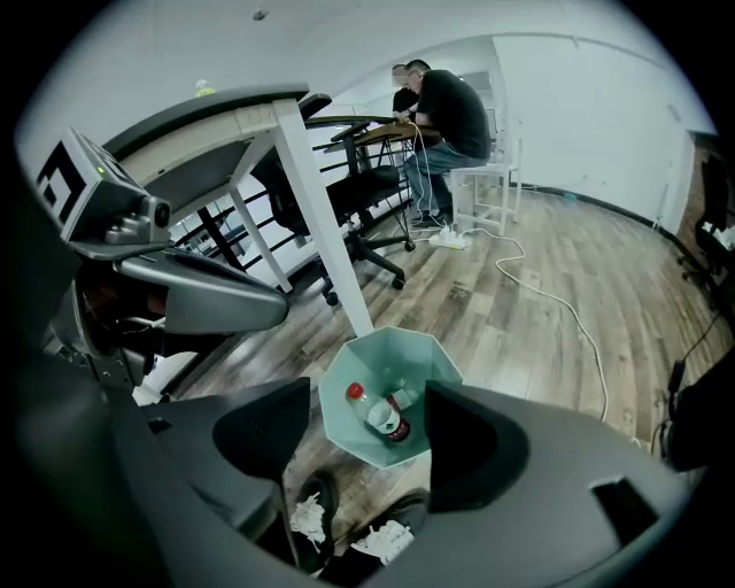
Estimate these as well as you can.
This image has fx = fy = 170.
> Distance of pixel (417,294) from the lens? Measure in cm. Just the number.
75.3
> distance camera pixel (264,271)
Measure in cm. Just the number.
110.3
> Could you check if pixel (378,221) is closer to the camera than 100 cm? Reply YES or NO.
NO
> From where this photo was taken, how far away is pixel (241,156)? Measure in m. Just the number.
0.392
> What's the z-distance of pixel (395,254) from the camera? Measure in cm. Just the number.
105.6
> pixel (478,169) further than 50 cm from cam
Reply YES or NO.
YES
